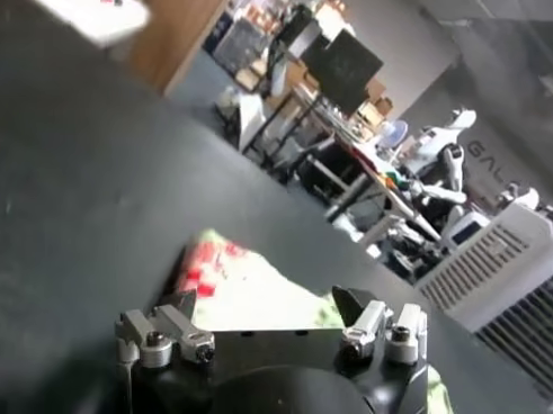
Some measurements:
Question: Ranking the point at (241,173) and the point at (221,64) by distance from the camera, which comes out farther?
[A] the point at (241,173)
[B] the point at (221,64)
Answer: [B] the point at (221,64)

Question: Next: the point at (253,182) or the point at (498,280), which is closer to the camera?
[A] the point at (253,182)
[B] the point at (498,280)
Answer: [A] the point at (253,182)

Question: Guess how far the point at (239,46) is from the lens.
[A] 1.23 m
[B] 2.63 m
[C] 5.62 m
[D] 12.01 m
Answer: [C] 5.62 m

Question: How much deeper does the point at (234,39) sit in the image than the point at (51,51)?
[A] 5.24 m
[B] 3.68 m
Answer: [A] 5.24 m

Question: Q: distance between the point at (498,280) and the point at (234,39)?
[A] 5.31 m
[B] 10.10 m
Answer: [A] 5.31 m

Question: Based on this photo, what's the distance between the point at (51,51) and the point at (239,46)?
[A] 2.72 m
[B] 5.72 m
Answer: [B] 5.72 m

